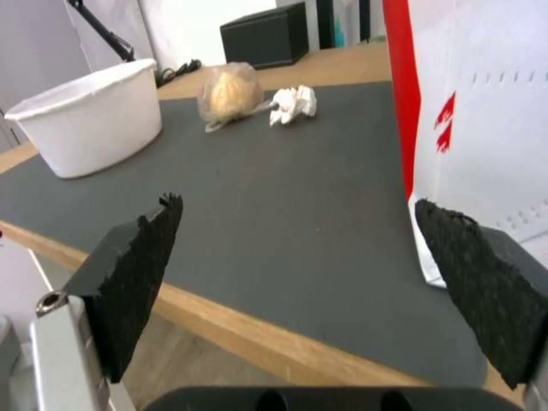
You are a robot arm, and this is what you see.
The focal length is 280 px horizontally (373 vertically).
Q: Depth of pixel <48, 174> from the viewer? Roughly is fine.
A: 47 centimeters
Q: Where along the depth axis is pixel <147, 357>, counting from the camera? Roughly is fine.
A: 115 centimeters
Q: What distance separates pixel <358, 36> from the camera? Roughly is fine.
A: 140 centimeters
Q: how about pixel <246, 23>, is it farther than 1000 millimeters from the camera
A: no
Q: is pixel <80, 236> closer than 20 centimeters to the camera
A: no
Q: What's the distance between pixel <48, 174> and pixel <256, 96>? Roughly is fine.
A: 37 centimeters
